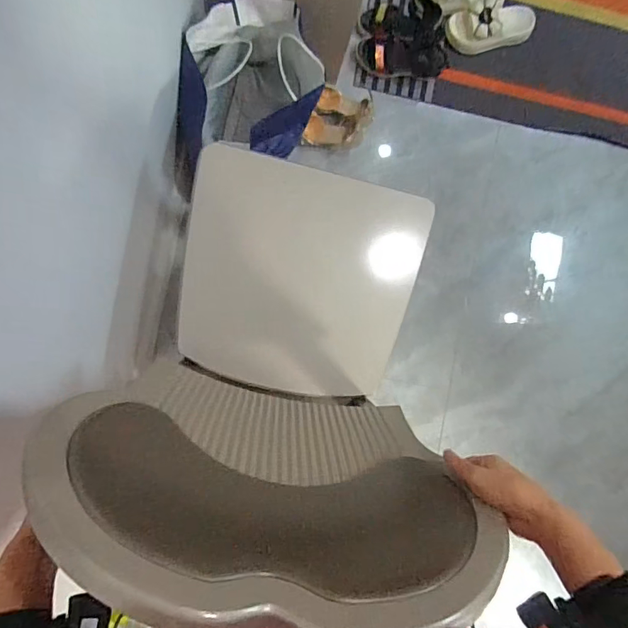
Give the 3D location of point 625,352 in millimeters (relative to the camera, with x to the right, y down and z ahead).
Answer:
(824, 101, 1195)

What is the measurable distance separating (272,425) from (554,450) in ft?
2.801

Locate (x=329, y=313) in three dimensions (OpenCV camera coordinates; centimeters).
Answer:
(2.6, -0.1, 76.9)

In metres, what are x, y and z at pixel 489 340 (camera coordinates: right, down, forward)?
(0.460, 0.069, 1.186)

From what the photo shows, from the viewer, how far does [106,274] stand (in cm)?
75.2

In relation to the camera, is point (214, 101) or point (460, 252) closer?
point (214, 101)

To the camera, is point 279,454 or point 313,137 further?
point 313,137

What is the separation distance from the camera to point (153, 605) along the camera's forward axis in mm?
278

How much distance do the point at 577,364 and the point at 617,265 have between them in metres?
0.279

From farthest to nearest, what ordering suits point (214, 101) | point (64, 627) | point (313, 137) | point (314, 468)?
point (313, 137), point (214, 101), point (314, 468), point (64, 627)

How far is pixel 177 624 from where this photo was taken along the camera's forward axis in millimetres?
278

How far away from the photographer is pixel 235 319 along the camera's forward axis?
743 mm

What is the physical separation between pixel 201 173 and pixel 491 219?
0.800 m

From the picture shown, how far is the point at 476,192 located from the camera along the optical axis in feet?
3.891

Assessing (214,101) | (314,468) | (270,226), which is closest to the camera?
(314,468)

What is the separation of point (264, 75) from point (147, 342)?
0.701 metres

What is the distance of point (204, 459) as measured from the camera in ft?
1.417

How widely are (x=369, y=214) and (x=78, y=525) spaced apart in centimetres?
60.6

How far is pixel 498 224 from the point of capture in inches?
46.50

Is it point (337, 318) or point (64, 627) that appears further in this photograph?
point (337, 318)

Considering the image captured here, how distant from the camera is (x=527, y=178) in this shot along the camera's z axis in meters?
1.178

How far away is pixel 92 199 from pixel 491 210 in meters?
0.951

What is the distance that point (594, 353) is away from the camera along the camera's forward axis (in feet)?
3.924
